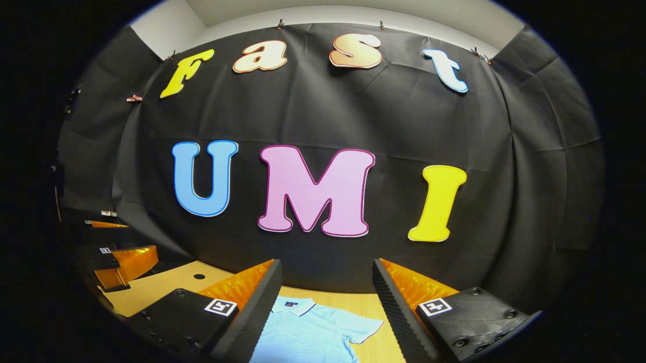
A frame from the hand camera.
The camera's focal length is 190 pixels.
Q: What's the z-distance of point [454, 210] from the camera in inches?
A: 20.7 inches
Q: Depth reading at point [360, 258] in inches?
A: 22.9 inches
Q: Please report the distance between the lens and point [412, 249]. In inches, please.
A: 22.0 inches
Q: depth from camera for point [357, 143]
In inches, please.
A: 21.4 inches
